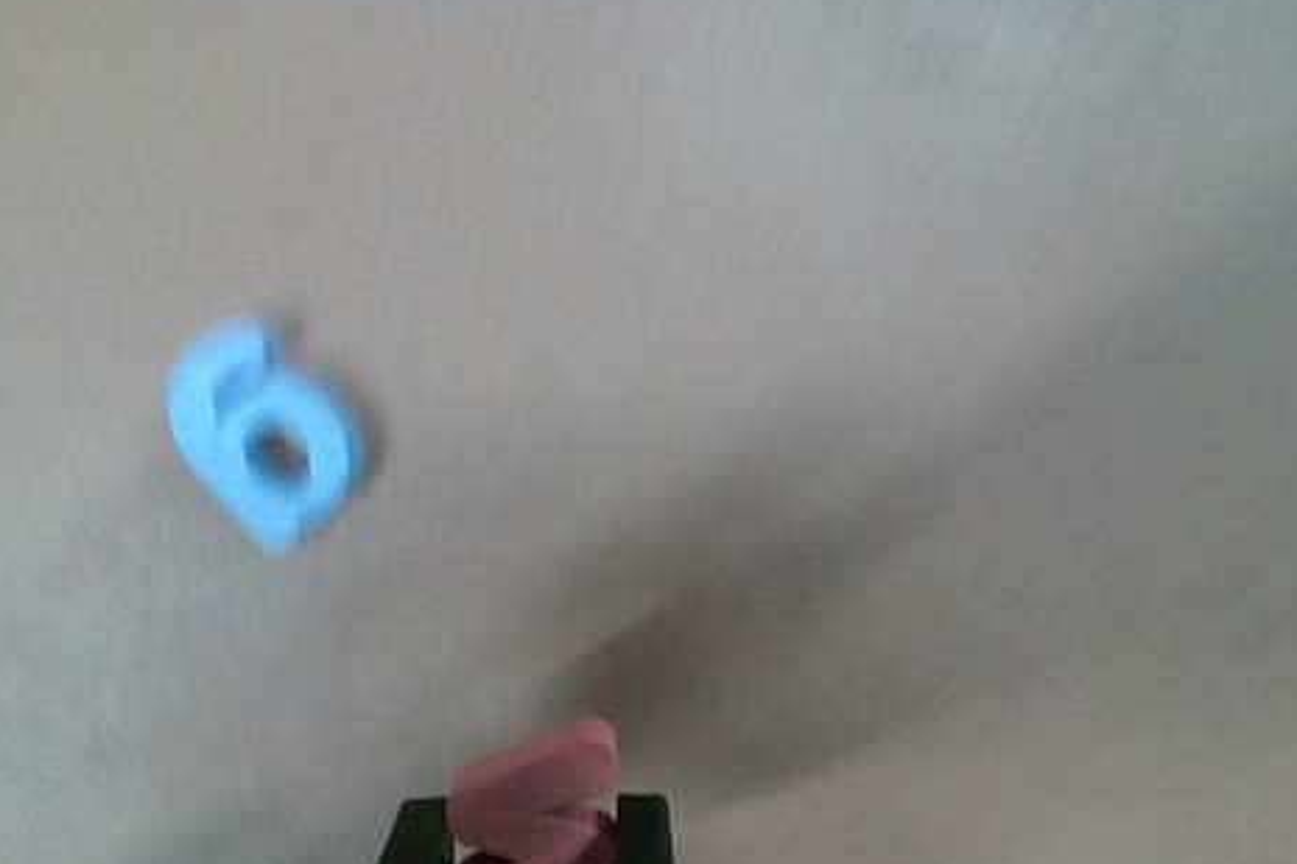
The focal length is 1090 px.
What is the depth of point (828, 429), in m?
0.172
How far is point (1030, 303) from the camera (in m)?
0.167
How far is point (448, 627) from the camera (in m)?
0.182
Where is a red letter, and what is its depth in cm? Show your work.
Location: (538, 789)
Opposite edges: (462, 845), (615, 847)
Size in the image = sqrt((615 - 462)**2 + (847 - 845)**2) = 153 px
Real size ~ 2.1 cm
Distance from the camera = focal length * real size / size in the image = 1090 * 2.1 / 153 = 15.0 cm
